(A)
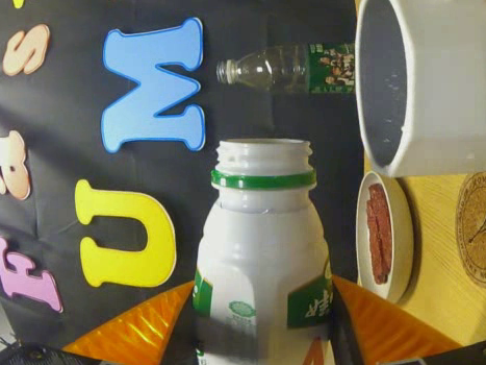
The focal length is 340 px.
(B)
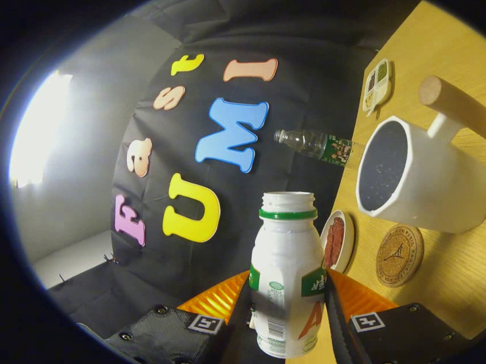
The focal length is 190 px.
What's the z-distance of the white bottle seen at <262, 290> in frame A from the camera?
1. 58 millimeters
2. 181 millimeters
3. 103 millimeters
3
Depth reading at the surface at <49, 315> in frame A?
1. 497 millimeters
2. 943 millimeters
2
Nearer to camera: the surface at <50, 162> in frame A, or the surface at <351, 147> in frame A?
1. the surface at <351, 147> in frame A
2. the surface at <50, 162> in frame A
1
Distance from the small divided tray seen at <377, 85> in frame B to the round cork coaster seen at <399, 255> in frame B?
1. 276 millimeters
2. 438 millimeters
2
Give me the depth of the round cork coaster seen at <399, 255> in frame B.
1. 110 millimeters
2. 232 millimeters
1
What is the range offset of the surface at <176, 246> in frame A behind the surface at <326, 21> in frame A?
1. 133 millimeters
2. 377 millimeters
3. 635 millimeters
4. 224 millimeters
1
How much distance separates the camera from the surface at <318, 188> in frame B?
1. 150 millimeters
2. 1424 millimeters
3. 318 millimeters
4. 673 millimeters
4
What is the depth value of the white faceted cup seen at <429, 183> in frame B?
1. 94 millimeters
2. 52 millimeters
2
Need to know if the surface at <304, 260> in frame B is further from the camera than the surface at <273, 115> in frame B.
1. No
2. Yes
1
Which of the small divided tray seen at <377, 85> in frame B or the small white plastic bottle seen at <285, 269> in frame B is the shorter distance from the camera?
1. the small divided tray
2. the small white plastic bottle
2
